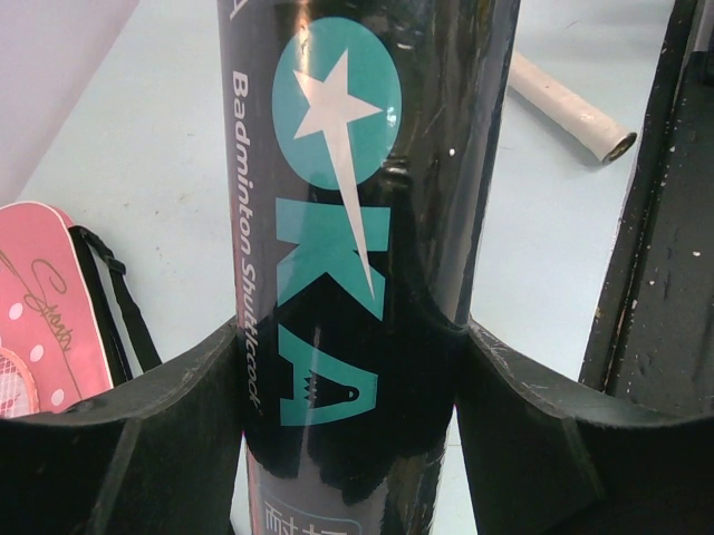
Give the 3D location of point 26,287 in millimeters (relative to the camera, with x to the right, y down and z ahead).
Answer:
(-380, 18, 490)

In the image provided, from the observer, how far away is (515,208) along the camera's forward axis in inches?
14.52

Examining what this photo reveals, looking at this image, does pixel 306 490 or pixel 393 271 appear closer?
pixel 393 271

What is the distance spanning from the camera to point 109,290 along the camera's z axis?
0.46 m

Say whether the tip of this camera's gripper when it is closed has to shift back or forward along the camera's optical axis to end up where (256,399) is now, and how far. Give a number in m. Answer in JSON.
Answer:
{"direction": "back", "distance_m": 0.037}

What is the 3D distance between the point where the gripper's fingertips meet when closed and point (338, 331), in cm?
5.4

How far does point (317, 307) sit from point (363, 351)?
0.047 feet

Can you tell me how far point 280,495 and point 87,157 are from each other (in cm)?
59.6

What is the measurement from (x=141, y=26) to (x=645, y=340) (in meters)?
0.74

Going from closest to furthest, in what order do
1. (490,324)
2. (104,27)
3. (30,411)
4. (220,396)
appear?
(220,396)
(490,324)
(30,411)
(104,27)

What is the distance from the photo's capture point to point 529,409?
78 millimetres

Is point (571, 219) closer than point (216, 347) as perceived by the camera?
No

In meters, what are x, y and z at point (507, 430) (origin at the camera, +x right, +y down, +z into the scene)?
(0.030, 0.033, 0.090)

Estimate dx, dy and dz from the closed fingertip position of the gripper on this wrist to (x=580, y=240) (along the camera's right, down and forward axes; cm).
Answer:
(17.7, -4.2, 19.5)

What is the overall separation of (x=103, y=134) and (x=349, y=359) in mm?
617

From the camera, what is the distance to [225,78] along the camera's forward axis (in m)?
0.09

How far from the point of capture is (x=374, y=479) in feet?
0.36

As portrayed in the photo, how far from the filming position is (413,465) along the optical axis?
0.376 ft

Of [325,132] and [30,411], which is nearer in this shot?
[325,132]

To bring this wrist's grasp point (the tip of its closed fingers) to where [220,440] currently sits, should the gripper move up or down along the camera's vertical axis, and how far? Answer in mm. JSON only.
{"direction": "down", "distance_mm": 23}

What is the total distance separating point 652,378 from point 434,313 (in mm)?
276

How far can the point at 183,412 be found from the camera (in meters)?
0.08

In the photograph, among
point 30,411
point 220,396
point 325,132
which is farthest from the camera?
point 30,411

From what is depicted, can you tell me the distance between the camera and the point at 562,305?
33.1cm

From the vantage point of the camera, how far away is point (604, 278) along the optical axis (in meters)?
0.33

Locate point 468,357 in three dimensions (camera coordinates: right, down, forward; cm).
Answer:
(2.9, 2.4, 11.9)

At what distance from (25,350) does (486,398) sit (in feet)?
1.75
